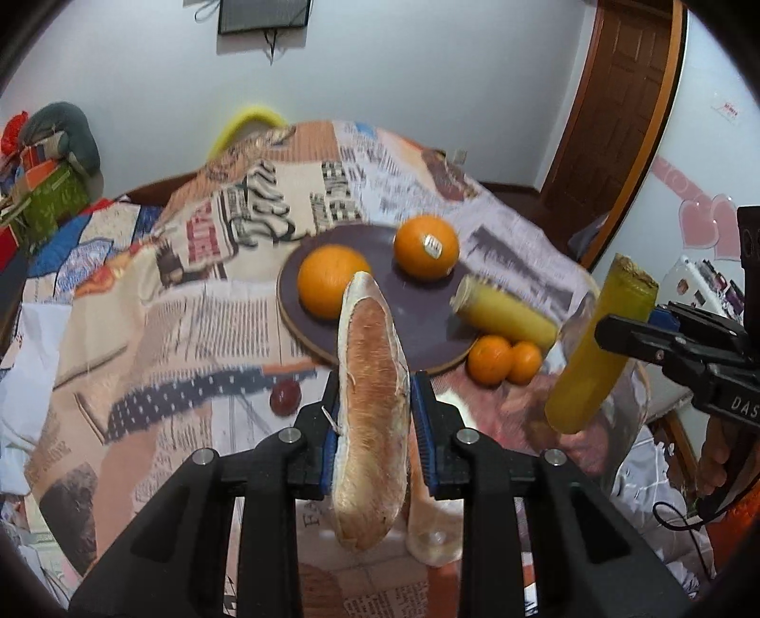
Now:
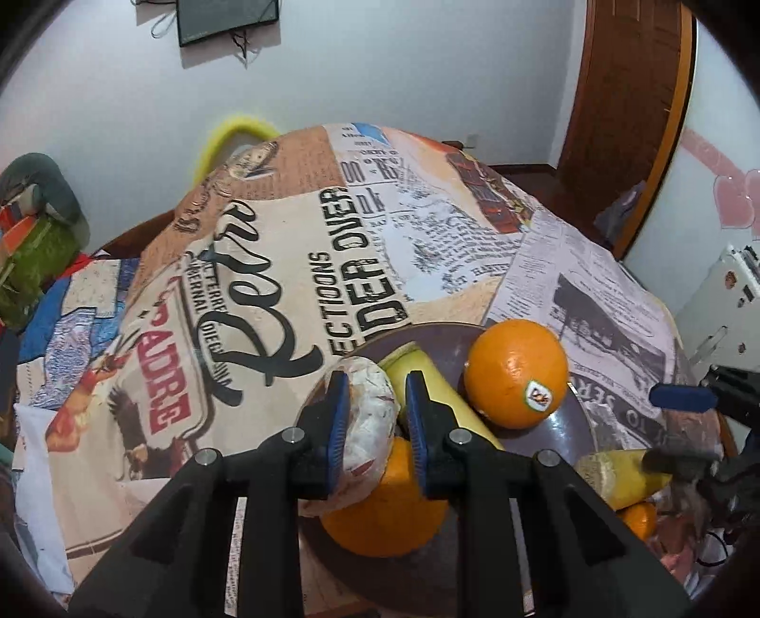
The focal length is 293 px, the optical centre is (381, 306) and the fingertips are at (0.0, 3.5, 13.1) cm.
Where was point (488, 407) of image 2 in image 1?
[403, 257]
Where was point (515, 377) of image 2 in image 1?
[418, 234]
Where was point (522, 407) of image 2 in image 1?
[423, 254]
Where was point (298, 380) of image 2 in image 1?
[293, 245]
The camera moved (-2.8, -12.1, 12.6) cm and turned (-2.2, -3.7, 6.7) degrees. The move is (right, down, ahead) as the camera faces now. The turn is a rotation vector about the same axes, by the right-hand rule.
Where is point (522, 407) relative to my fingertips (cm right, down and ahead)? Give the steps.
In image 1: (423, 254)
Lens distortion: too large to triangulate
Estimated depth ≈ 13.6 cm
Right of the camera ≈ 7.5 cm
Down from the camera ≈ 5.4 cm
From the fingertips = (right, down, depth) - fingertips = (7.5, 5.4, 13.6) - (0.0, 3.5, 13.1) = (7.5, 1.9, 0.5) cm
Between the fingers? no
